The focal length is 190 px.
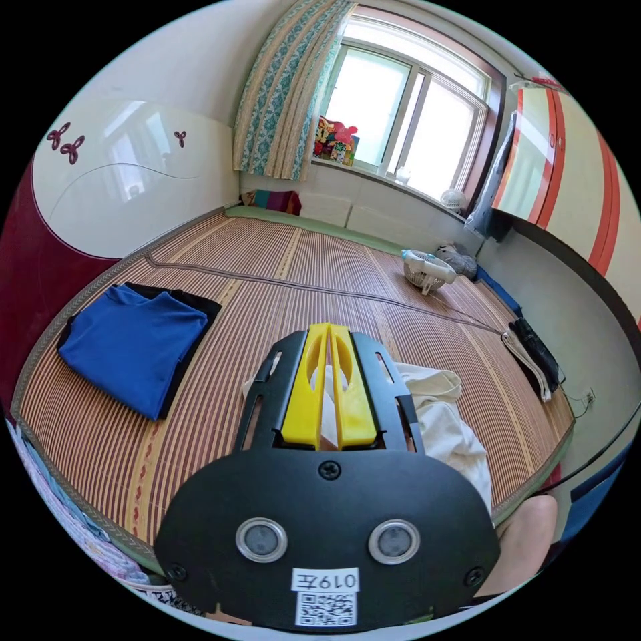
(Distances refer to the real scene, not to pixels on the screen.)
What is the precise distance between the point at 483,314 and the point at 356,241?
111.3 cm

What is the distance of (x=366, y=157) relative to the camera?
146.9cm

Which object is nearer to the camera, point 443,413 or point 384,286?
point 443,413

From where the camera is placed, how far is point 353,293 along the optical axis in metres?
0.754

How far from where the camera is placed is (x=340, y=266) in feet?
3.090

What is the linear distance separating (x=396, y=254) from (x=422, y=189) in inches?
42.87

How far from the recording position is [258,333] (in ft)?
1.589

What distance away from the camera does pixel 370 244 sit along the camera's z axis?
145.4 centimetres

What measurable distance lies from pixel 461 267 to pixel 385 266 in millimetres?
1056

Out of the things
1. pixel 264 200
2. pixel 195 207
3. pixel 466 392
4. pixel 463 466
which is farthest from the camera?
pixel 264 200

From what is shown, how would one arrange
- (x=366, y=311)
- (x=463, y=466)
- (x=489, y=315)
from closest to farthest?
1. (x=463, y=466)
2. (x=366, y=311)
3. (x=489, y=315)

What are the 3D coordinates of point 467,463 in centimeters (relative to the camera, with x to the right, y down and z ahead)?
(36.0, 34.7, 30.7)

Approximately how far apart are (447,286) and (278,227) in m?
1.329

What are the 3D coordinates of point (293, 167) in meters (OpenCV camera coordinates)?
(-0.257, -1.315, 1.224)

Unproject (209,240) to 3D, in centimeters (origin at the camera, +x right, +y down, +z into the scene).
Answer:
(-61.8, -46.2, 84.4)

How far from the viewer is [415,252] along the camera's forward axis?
1.078 meters

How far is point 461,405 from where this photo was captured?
43.5 cm

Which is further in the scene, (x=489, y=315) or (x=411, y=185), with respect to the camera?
(x=411, y=185)

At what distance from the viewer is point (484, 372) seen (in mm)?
574

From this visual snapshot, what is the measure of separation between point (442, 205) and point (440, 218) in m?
0.136

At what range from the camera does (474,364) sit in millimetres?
596

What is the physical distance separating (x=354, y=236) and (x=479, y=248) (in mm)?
1716

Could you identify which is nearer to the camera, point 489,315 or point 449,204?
point 489,315
